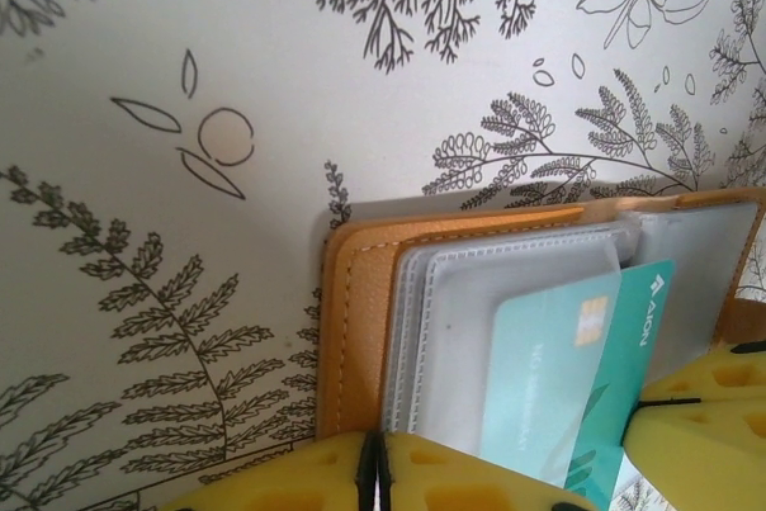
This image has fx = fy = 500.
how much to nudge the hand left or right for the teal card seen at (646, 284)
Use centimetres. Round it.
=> right: 6 cm
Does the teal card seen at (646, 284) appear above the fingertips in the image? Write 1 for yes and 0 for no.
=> 1
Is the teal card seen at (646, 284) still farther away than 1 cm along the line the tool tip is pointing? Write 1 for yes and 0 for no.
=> 1
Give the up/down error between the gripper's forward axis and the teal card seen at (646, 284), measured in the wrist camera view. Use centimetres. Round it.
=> up: 2 cm
